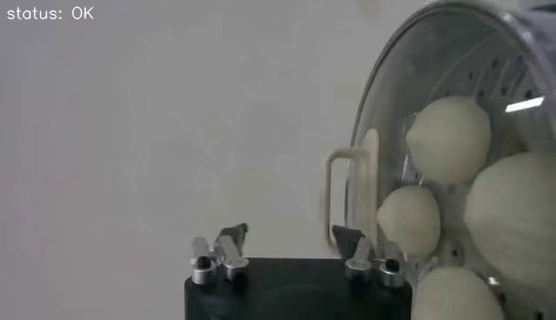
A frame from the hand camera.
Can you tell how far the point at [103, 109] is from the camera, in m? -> about 0.538 metres
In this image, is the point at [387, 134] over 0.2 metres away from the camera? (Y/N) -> Y
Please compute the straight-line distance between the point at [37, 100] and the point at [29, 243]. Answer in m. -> about 0.272 metres
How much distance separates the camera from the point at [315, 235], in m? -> about 0.563 metres
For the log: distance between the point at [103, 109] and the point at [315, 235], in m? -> about 0.475 metres
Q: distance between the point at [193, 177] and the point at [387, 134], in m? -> about 0.367 metres
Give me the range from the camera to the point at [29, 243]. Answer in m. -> about 0.536 metres
